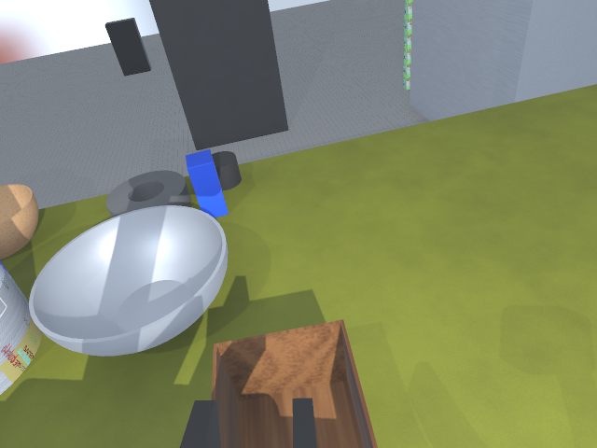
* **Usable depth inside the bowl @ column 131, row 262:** 0.04 m
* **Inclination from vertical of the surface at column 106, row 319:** 58 deg
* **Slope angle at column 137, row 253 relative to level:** 45 deg
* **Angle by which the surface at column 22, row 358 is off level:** 87 deg
